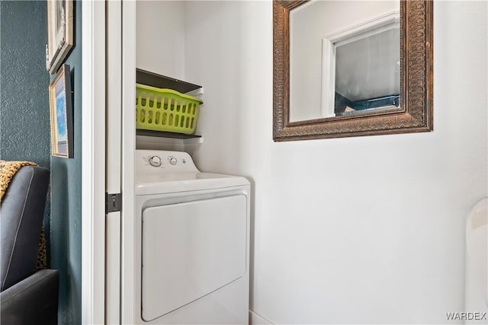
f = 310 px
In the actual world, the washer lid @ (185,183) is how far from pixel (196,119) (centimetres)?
~95 cm.
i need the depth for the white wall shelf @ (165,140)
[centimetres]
~257 cm.
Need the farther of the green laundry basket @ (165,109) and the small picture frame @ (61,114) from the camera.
The green laundry basket.
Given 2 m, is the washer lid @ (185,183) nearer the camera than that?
Yes.
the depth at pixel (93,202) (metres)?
~1.26 m.
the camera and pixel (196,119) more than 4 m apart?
No.
